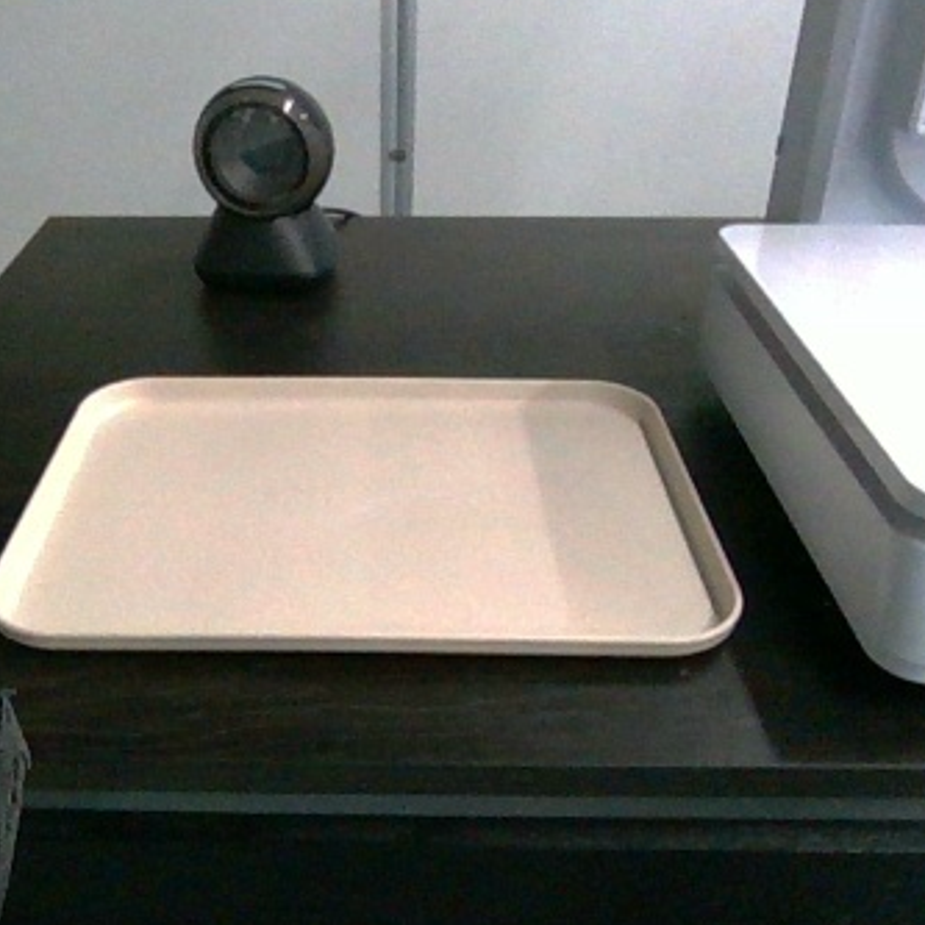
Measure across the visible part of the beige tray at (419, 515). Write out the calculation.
True span ≈ 30.4 cm
Endpoints: (27, 511), (707, 519)
Span in the image = √((707 - 27)² + (519 - 511)²) = 680 px
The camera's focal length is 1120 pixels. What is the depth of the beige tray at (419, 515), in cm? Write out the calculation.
Depth = focal length × true span / span in the image = 1120 × 30.4 / 680 = 50.1 cm
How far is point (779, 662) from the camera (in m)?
0.427
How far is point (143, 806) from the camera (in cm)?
39.8
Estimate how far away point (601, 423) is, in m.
0.586
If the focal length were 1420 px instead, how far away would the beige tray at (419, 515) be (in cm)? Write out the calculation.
Depth = focal length × true span / span in the image = 1420 × 30.4 / 680 = 63.5 cm
